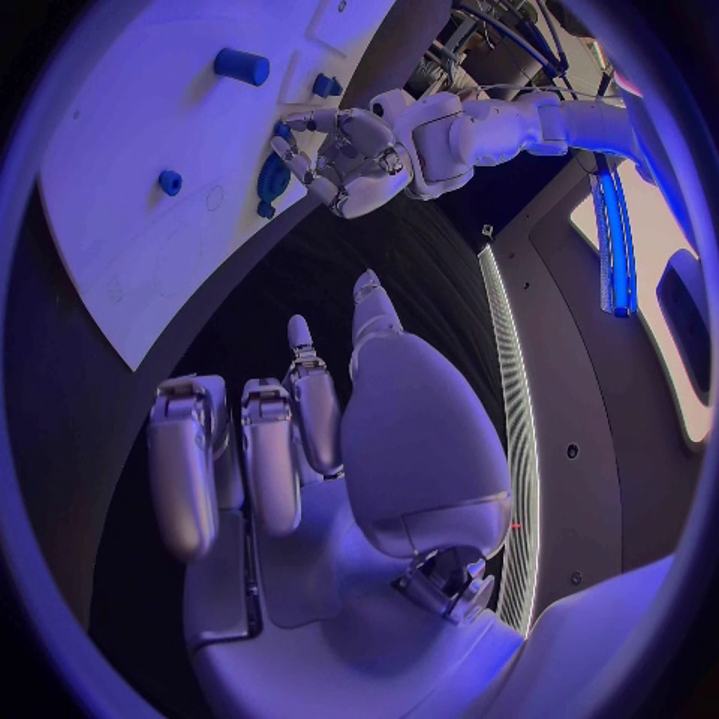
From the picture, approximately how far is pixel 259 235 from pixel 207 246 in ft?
0.519

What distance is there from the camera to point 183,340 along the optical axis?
23.0 centimetres

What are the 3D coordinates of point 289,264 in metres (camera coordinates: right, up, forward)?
(-0.144, 0.168, 0.420)

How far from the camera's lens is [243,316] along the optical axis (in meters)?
0.328

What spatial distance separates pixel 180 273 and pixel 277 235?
0.273m

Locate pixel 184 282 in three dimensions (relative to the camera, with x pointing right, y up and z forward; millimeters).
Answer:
(-191, 69, 175)

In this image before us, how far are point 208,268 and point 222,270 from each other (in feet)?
0.184

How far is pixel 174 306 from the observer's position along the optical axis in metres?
0.174

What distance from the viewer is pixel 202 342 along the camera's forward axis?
0.882ft

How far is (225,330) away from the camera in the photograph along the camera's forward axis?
0.301 m

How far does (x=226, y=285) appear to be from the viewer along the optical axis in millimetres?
292

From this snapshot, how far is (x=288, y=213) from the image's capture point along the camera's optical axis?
1.234ft

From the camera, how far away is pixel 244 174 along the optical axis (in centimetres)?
17.0

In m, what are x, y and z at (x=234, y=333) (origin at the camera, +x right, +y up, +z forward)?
(-0.207, 0.034, 0.312)

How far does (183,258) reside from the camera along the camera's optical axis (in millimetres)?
153
